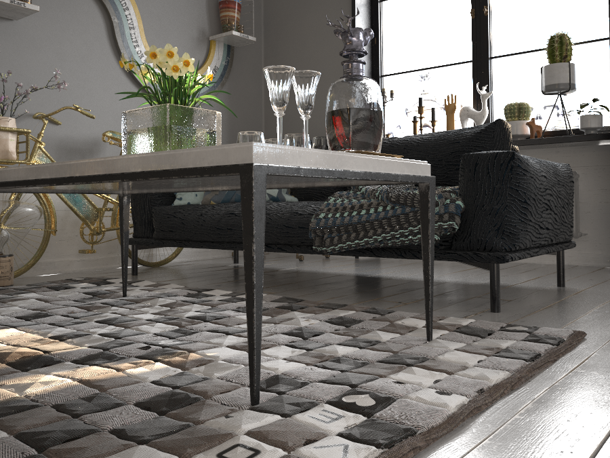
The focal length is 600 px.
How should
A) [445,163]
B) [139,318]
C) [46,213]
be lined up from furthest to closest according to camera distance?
1. [46,213]
2. [445,163]
3. [139,318]

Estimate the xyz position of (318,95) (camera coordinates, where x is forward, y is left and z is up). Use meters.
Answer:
(4.70, -0.10, 1.06)

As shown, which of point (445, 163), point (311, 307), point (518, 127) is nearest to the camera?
point (311, 307)

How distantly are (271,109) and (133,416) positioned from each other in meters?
4.15

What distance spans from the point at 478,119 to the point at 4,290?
296 cm

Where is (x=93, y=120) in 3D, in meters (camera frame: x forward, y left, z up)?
(3.83, 1.36, 0.70)

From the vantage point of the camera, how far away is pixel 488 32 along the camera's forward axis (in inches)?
158

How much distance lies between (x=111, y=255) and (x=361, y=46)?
2829mm

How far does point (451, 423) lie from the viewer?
3.41 feet

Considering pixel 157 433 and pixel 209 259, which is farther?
pixel 209 259

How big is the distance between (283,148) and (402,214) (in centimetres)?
119

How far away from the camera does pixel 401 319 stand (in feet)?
6.38

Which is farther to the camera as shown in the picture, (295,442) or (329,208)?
(329,208)

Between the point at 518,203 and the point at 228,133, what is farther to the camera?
the point at 228,133

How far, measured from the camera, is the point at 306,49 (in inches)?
187

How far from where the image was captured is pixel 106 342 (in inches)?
66.1

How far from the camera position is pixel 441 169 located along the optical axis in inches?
110

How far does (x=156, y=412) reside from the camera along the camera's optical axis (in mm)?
1109

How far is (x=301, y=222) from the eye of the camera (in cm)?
265

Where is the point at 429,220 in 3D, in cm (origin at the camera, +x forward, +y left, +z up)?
(164, -34, 2)

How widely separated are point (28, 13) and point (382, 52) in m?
2.51

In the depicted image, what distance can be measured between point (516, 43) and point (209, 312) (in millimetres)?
36107

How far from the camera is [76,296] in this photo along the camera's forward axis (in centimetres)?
256
